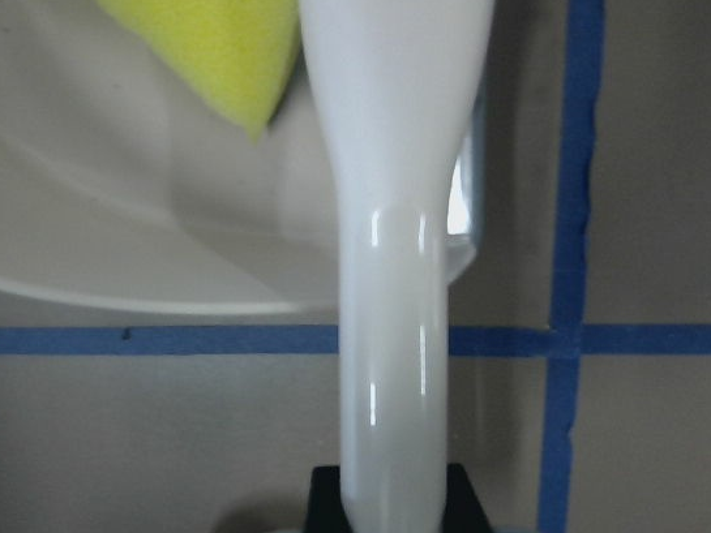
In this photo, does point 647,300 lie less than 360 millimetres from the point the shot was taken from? yep
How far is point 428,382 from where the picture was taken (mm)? 117 millimetres
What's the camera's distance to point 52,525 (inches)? 8.9 inches
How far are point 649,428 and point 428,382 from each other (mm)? 113 millimetres
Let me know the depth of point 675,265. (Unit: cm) 17.8 centimetres
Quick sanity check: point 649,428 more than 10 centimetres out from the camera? yep
